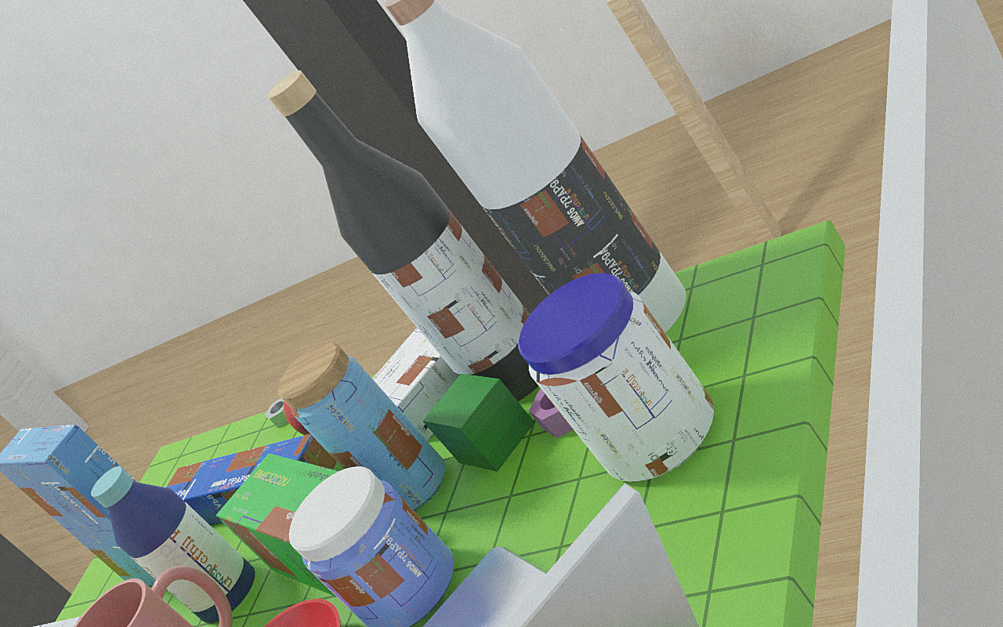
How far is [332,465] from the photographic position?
3.545 ft

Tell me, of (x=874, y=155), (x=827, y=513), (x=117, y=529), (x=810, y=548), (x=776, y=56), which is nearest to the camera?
(x=810, y=548)

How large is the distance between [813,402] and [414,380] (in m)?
0.349

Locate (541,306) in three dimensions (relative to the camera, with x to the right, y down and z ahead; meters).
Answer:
(0.026, -0.005, 0.826)

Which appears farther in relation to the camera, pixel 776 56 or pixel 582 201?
pixel 776 56

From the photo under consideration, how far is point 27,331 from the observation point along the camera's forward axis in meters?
4.541

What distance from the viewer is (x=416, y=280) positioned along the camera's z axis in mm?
928

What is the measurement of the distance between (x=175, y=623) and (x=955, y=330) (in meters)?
0.586

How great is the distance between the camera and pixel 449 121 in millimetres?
844

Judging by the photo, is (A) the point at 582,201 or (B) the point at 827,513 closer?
(A) the point at 582,201

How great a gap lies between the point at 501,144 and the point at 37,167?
11.514 ft

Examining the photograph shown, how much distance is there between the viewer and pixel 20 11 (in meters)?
3.631

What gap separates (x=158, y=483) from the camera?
1268 mm

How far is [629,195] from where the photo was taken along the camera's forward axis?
10.514 feet

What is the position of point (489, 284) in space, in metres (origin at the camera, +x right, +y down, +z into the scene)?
(-0.009, -0.022, 0.956)

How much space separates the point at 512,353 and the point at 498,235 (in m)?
1.516

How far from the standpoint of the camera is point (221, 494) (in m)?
1.093
